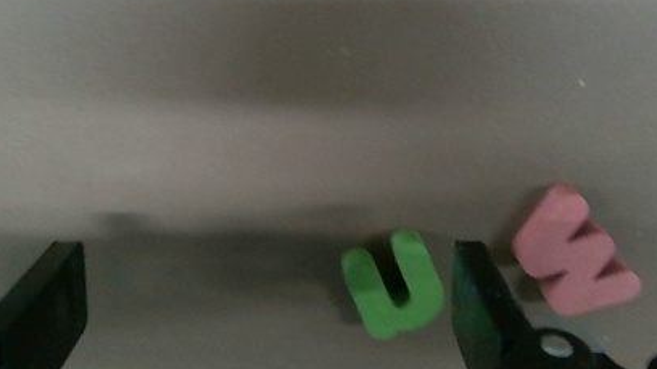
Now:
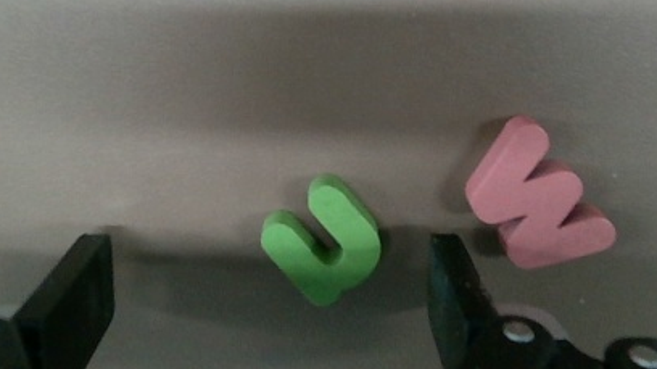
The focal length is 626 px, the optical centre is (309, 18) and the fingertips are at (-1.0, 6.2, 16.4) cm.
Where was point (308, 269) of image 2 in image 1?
[377, 306]
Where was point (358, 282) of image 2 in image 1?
[417, 325]
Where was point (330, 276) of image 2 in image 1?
[395, 316]
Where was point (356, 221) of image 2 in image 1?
[429, 275]
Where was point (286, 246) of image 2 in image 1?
[364, 281]
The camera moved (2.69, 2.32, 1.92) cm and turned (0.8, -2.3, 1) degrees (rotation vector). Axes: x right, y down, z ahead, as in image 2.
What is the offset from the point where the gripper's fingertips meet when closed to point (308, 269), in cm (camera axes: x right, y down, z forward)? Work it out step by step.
Same point in image 1: (377, 306)
Lens distortion: small
Corrected for the turn = (377, 306) rotated by (-0.8, 2.3, -1) degrees = (408, 317)
Disparity in x = 408 - 308 = 100 px
Pixels from centre = 408 - 309 = 99 px
Depth = (focal length * move right - pixels from centre * move ahead) / disparity = (626 * 2.69 - 99 * 1.92) / 100 = (1683.94 - 190.08) / 100 = 1493.86 / 100 = 14.9 cm
Right of the camera = (x - centre x) * depth / focal length = (308 - 309) * 14.9 / 626 = 0.0 cm
Down from the camera = (y - centre y) * depth / focal length = (269 - 18) * 14.9 / 626 = 6.0 cm
Offset = (right, down, depth) - fingertips = (0.0, 6.0, 14.9) - (-1.0, 6.2, 16.4) = (1.0, -0.2, -1.5) cm
Would closing now pinch that exact spot? yes
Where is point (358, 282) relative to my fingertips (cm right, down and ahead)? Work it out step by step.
Same point in image 1: (417, 325)
Lens distortion: small
Corrected for the turn = (417, 325) rotated by (-0.8, 2.3, -1) degrees = (449, 336)
Disparity in x = 449 - 358 = 91 px
Pixels from centre = 449 - 309 = 140 px
Depth = (focal length * move right - pixels from centre * move ahead) / disparity = (626 * 2.69 - 140 * 1.92) / 91 = (1683.94 - 268.8) / 91 = 1415.14 / 91 = 15.6 cm
Right of the camera = (x - centre x) * depth / focal length = (358 - 309) * 15.6 / 626 = 1.2 cm
Down from the camera = (y - centre y) * depth / focal length = (282 - 18) * 15.6 / 626 = 6.6 cm
Offset = (right, down, depth) - fingertips = (1.2, 6.6, 15.6) - (-1.0, 6.2, 16.4) = (2.2, 0.4, -0.8) cm
Would closing now pinch that exact spot? maybe
